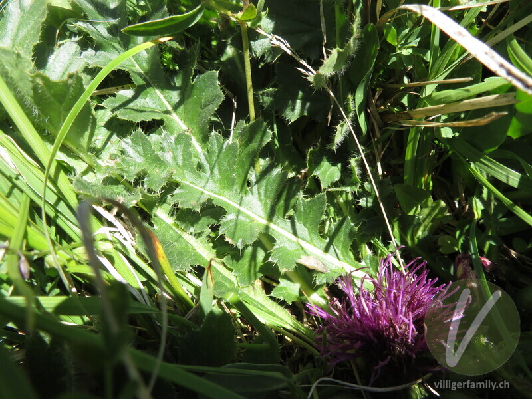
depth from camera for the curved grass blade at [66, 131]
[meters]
Its depth is about 0.156 m.
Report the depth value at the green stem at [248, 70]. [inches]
Around 6.7 in.
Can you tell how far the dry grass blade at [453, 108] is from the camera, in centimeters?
15.6 cm.
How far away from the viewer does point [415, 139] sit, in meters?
I'd estimate 0.173 m.
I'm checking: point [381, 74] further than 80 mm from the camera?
yes
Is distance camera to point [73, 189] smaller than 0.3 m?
yes
